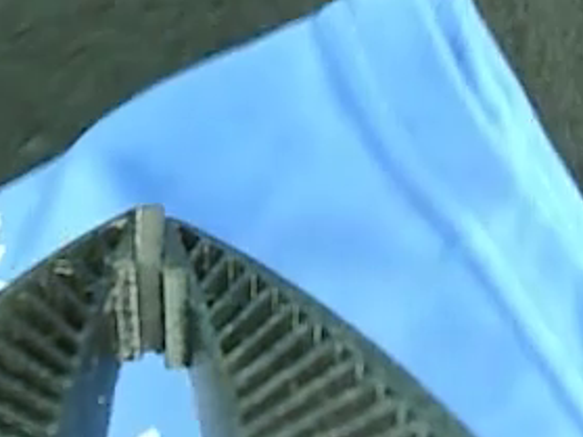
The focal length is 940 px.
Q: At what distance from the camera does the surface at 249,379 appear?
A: 10.2 cm.
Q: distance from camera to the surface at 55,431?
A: 9.4 cm, roughly.
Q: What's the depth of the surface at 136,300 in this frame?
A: Depth: 12.3 cm.
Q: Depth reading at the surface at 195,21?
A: Roughly 20.0 cm from the viewpoint.
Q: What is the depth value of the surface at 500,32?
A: That's 20.0 cm.
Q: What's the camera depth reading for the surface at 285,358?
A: Maybe 10.5 cm.
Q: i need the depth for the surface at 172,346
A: I'd estimate 12.3 cm.
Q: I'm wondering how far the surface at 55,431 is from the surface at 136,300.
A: approx 3.1 cm
